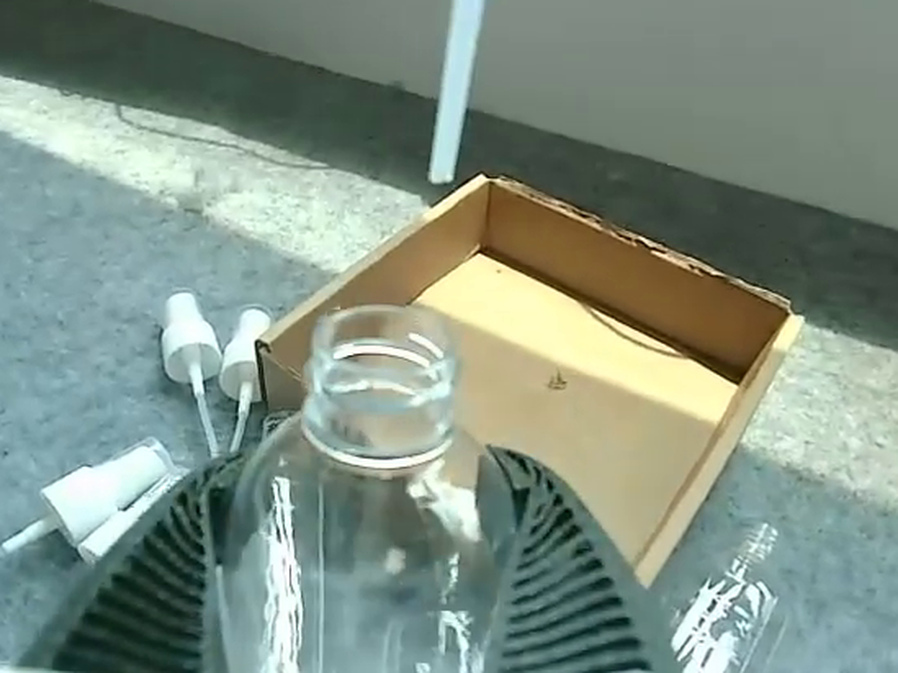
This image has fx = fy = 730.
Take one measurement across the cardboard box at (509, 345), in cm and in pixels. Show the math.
Real size ≈ 15.5 cm
Edges: (348, 271), (732, 449)
Size in pixels = sqrt((732 - 348)^2 + (449 - 271)^2) = 423 px
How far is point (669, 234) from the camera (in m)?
0.395
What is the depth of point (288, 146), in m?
0.443
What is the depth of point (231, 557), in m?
0.100
